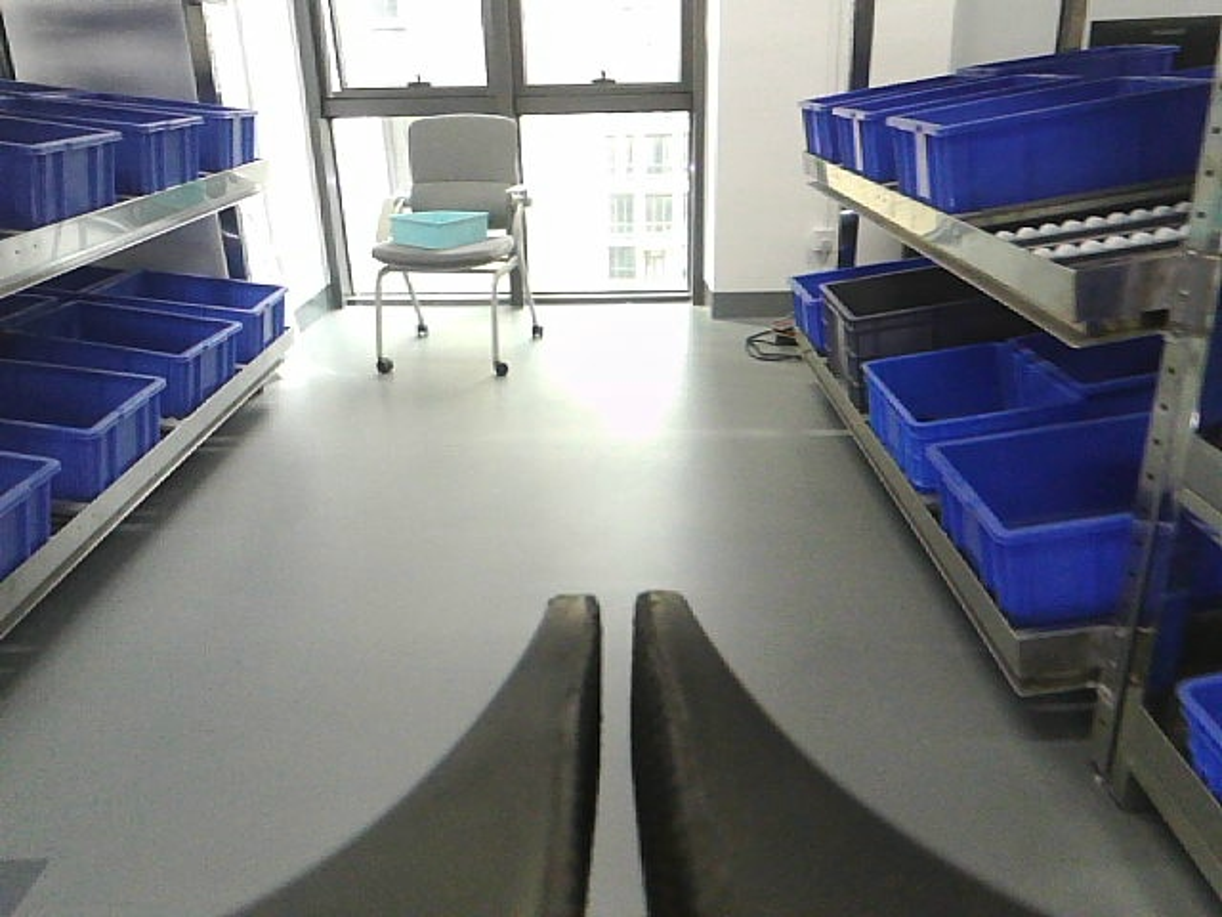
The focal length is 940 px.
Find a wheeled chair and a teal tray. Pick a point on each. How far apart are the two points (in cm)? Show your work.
Wheeled chair: at (449, 161), depth ≈ 371.2 cm
Teal tray: at (442, 228), depth ≈ 338.6 cm
Gap in the image plane ≈ 33.1 cm
Depth gap = 371.2 − 338.6 = 32.6 cm
Total distance = √(gap in the image plane² + depth gap²) = √(33.1² + 32.6²) = 46.5 cm
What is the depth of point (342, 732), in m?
1.59
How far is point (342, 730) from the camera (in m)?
1.60
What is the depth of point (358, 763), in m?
1.52
